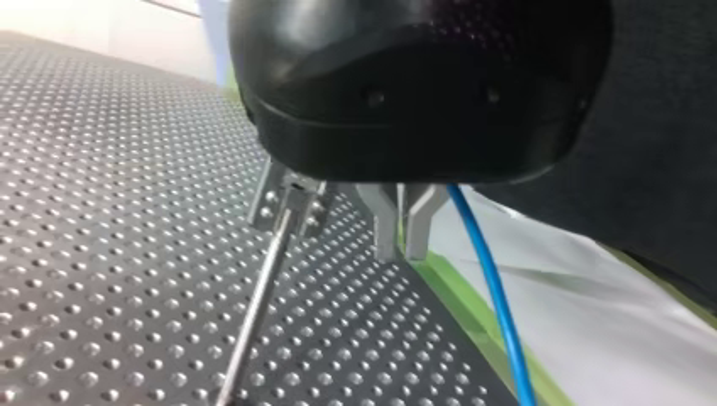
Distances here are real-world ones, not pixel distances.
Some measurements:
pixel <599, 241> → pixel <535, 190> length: 12.2 centimetres.
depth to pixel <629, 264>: 73.0 centimetres.
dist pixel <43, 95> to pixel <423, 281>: 41.6 centimetres.
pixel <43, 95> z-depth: 51.2 centimetres.
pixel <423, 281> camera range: 44.3 centimetres.
